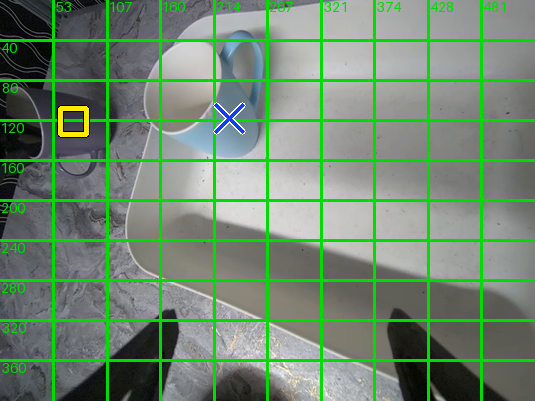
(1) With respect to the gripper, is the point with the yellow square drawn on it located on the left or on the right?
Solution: Left
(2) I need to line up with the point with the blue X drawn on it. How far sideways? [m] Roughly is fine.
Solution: 0.05 m left
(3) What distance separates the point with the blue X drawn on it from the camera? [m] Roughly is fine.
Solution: 0.21 m
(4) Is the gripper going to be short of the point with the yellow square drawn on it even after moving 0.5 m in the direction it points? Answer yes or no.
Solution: No
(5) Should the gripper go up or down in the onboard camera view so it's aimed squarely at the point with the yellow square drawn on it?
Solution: Up
